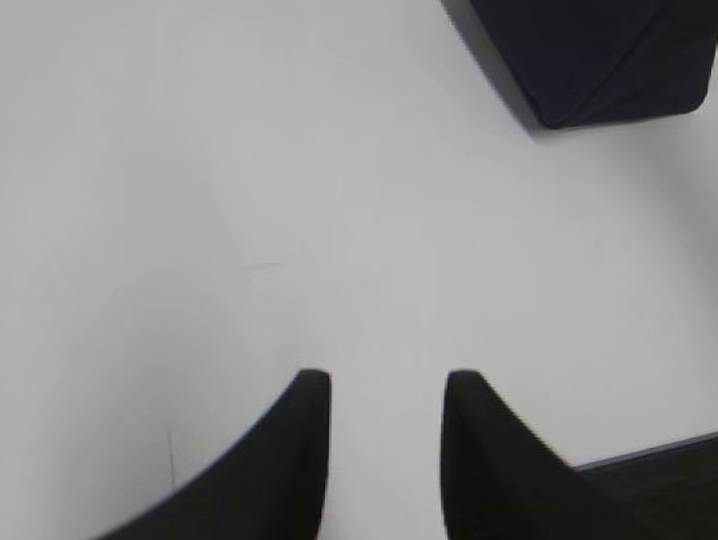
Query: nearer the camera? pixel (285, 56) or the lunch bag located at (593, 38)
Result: That would be the lunch bag located at (593, 38).
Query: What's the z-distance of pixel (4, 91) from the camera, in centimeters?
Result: It's roughly 50.8 cm from the lens.
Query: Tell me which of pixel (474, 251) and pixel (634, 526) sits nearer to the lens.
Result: The closer one is pixel (634, 526).
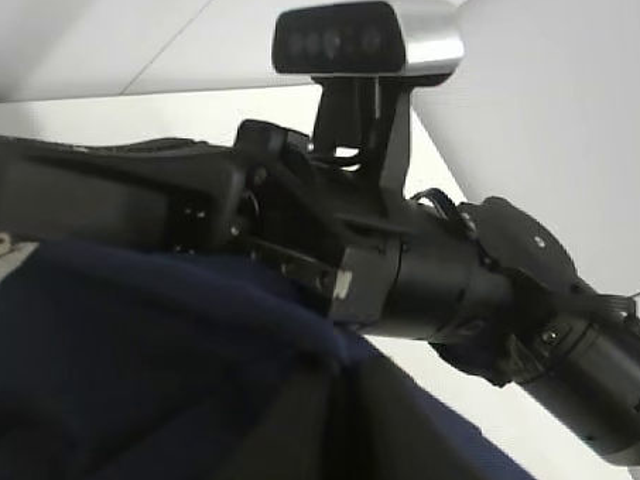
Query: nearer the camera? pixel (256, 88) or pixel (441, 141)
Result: That would be pixel (256, 88).
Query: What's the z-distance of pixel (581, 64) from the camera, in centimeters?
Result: It's roughly 72.1 cm from the lens.
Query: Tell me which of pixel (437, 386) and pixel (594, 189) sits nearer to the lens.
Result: The closer one is pixel (437, 386).
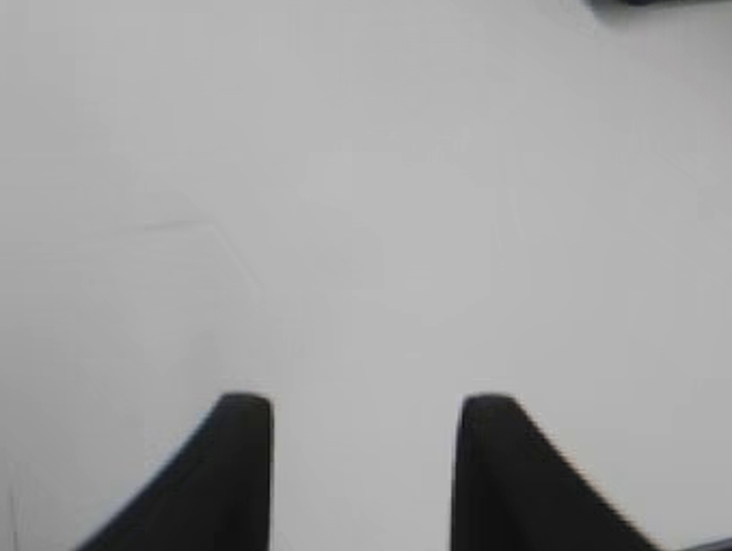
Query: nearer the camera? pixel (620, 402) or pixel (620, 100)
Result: That would be pixel (620, 402).
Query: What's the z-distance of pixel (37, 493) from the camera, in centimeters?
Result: It's roughly 37.2 cm from the lens.
